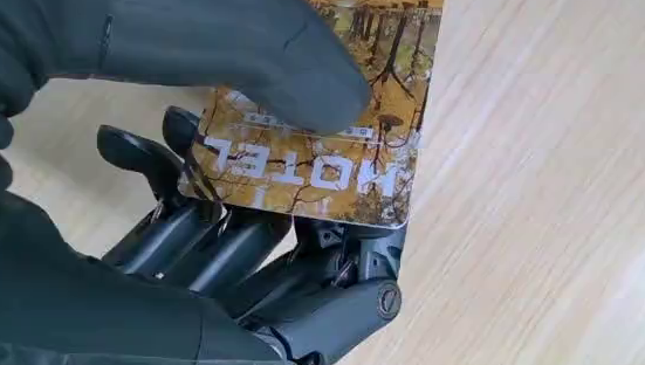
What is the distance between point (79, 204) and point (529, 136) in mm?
220

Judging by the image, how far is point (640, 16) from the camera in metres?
0.280

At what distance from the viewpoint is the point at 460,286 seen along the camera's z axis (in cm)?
26.6

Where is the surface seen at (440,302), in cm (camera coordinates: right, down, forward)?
(6.3, 6.3, 26.3)

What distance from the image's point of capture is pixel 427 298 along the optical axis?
0.260 metres

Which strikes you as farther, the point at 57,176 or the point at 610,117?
the point at 610,117

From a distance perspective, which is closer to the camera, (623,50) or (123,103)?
(123,103)

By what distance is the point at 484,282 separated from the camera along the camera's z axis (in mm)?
271

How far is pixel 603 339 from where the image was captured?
0.304m

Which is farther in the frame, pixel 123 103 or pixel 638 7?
pixel 638 7

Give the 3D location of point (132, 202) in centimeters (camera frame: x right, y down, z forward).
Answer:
(-7.5, 0.8, 20.8)

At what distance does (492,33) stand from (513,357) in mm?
182

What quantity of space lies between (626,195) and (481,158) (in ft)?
0.362

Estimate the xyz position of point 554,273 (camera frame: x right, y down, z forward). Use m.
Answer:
(0.136, 0.053, 0.286)

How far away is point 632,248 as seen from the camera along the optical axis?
30.2 centimetres

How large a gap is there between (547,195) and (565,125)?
0.041 metres

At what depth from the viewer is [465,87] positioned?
25.3 centimetres

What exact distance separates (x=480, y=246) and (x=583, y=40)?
128mm

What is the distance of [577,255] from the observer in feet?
0.950

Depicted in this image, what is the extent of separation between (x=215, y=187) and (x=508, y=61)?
19.4cm

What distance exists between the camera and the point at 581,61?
272 millimetres
